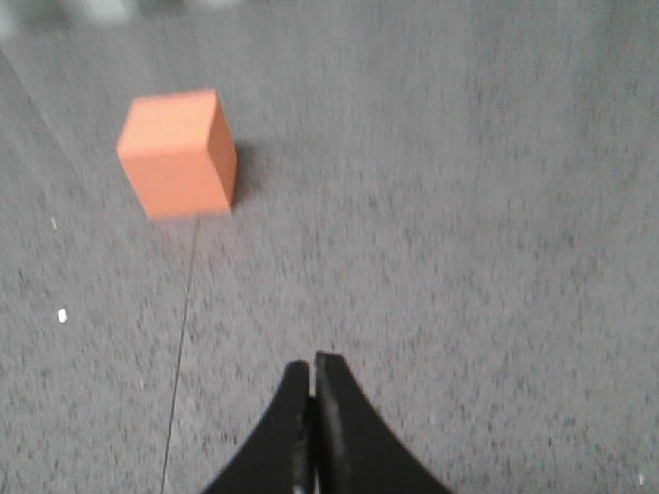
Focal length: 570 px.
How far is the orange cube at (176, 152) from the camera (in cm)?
39.9
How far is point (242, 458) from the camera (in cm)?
7.8
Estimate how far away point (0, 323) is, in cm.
36.1
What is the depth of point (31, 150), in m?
0.484
